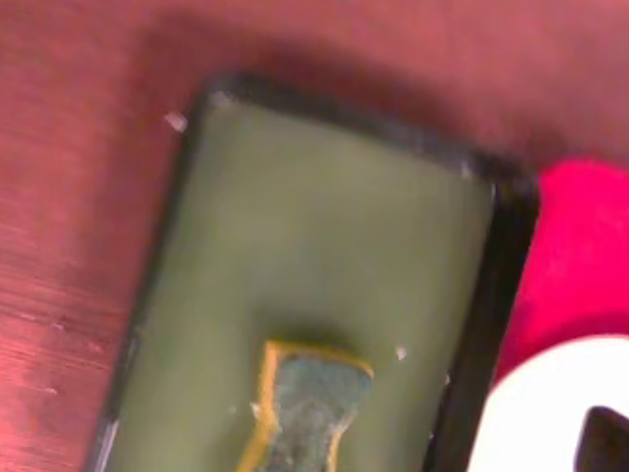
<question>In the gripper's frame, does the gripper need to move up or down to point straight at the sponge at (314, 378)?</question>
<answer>Down.</answer>
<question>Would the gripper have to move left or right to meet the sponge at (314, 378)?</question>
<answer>Right.</answer>
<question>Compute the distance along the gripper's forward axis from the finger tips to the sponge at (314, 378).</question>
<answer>About 18.2 cm.</answer>
